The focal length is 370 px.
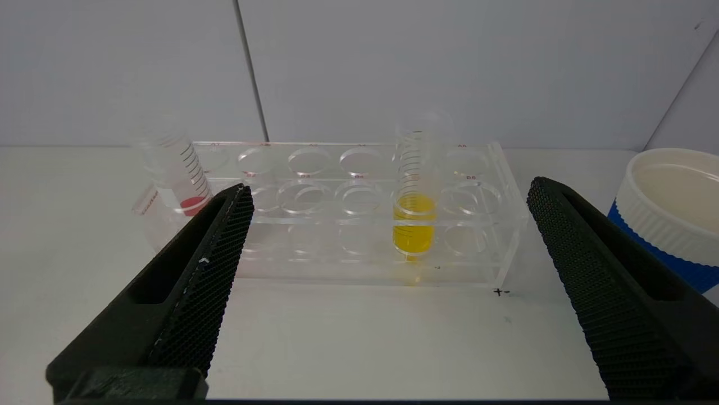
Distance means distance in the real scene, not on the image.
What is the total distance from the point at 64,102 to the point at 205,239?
397 mm

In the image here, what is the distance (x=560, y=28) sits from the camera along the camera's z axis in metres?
0.304

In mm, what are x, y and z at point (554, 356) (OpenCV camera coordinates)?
(118, 92, 223)

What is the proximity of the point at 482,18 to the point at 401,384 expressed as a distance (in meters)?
0.284

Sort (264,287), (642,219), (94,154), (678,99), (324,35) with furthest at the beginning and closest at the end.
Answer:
(94,154)
(678,99)
(324,35)
(264,287)
(642,219)

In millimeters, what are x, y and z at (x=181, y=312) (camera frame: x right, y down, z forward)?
(-37, 21, 74)

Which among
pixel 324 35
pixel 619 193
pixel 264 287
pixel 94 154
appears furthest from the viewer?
pixel 94 154

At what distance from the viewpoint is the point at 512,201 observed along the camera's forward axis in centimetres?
22.1

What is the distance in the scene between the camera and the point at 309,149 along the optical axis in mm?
269

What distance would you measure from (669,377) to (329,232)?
0.209m

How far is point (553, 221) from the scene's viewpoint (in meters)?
0.107

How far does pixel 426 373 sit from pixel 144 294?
7.14 inches

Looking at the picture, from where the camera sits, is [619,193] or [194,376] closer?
[194,376]

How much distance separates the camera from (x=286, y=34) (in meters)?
0.314

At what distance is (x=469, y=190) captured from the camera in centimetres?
24.2

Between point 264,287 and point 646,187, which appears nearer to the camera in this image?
point 646,187

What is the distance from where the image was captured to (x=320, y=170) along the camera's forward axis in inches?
10.61

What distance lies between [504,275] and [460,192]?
0.065 m

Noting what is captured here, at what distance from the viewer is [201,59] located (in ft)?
1.090

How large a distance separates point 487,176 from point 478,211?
2.8cm

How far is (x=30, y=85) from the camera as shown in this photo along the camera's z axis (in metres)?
0.357

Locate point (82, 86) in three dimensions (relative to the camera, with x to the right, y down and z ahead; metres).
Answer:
(-0.274, -0.118, 0.355)

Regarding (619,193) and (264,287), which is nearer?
(619,193)
